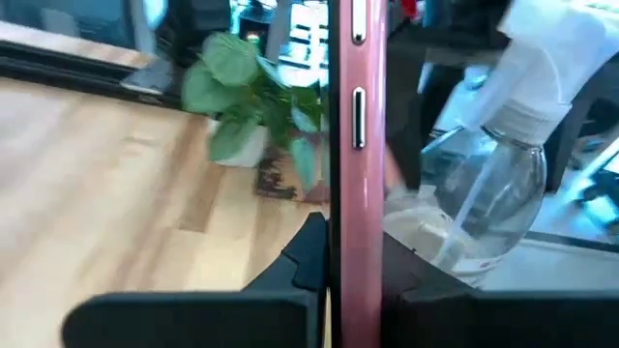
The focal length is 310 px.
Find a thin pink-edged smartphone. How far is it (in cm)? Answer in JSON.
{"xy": [358, 15], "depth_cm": 6.1}
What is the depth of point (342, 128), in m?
0.063
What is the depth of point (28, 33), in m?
0.512
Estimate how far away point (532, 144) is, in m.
0.195
